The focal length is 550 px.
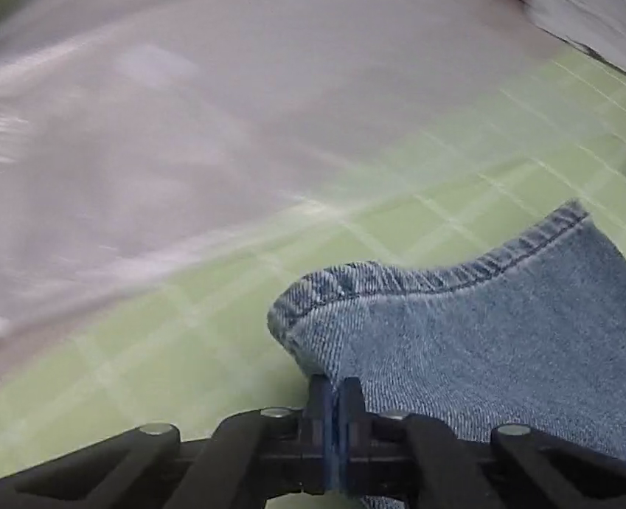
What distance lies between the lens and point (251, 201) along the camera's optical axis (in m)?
0.290

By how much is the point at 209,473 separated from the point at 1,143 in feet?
1.054

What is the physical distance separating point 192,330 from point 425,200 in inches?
5.64

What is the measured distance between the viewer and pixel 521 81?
14.82 inches

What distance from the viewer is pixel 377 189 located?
299 mm

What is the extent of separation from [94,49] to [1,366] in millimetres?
258

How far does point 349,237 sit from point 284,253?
0.035 m

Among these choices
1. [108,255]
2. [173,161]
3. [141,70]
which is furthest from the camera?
[141,70]

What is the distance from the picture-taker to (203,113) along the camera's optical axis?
0.334 meters

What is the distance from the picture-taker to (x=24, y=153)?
0.308m

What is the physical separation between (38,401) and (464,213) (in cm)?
23.8

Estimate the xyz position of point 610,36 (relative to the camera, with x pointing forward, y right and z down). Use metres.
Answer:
(0.444, 0.286, -0.212)

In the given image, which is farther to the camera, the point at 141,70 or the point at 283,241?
the point at 141,70

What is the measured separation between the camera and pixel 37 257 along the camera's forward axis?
261 millimetres

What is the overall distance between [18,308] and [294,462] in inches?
8.03

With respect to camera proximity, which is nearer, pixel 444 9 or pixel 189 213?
pixel 189 213

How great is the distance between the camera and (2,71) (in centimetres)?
35.0

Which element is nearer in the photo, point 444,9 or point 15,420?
point 15,420

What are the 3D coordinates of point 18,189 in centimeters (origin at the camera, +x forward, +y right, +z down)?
(29.0, -17.5, -3.9)

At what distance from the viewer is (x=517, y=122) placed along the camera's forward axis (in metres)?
0.344

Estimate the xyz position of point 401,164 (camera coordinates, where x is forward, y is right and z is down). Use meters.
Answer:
(0.312, 0.051, -0.052)

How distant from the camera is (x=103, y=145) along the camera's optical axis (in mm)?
313

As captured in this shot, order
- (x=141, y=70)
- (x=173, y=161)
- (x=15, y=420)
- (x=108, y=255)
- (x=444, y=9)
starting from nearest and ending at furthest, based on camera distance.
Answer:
(x=15, y=420)
(x=108, y=255)
(x=173, y=161)
(x=141, y=70)
(x=444, y=9)
